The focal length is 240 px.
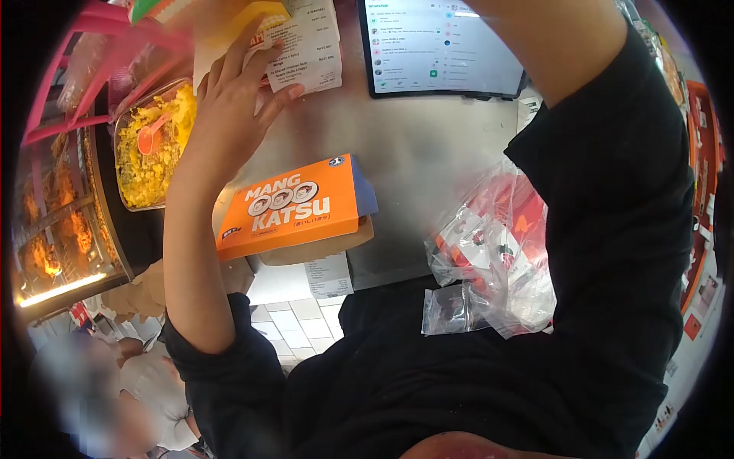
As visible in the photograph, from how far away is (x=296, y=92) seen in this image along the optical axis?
188 mm

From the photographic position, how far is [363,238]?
35.0cm

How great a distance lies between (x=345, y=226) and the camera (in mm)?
219

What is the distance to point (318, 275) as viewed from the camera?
1.343 ft

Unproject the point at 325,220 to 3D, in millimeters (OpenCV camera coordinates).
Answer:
(-45, -4, 223)

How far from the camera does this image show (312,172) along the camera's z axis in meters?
0.275

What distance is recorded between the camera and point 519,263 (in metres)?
0.280

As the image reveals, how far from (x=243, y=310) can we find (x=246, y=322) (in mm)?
20

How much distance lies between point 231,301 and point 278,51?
311 mm

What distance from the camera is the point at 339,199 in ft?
0.777

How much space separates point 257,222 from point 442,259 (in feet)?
0.808

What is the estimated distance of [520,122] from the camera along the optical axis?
0.412m

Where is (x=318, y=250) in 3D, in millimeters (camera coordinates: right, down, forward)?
(-82, 38, 349)

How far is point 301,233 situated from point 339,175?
0.268 ft

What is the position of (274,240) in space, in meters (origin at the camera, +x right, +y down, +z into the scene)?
(-0.099, 0.016, 0.222)

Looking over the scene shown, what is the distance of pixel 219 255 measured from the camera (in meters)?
0.230
